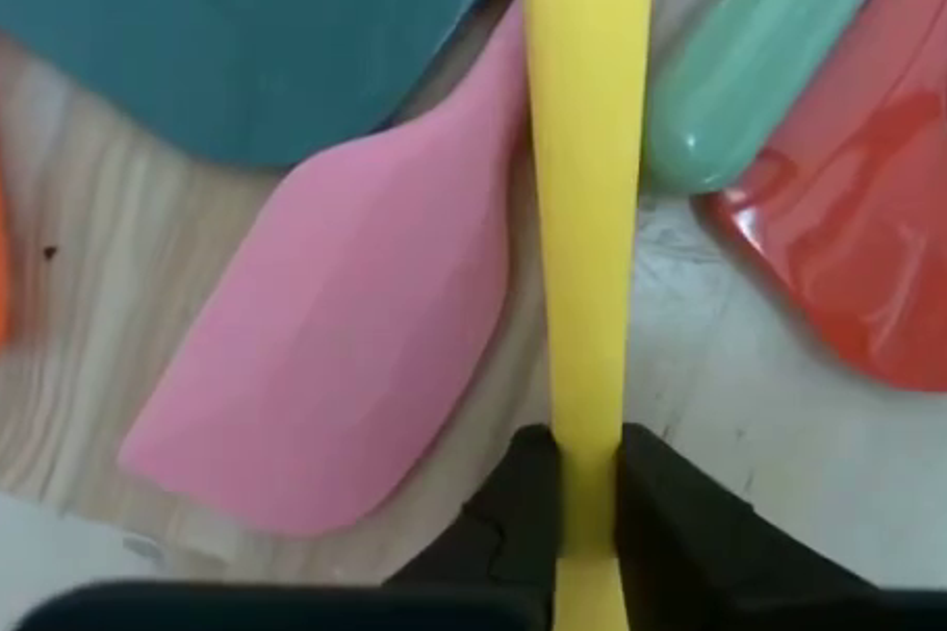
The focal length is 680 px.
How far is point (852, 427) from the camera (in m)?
0.093
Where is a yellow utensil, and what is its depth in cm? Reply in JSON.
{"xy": [585, 71], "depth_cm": 7.1}
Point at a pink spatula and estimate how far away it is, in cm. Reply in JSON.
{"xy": [317, 377], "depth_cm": 8.6}
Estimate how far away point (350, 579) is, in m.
0.093
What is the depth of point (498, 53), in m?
0.081
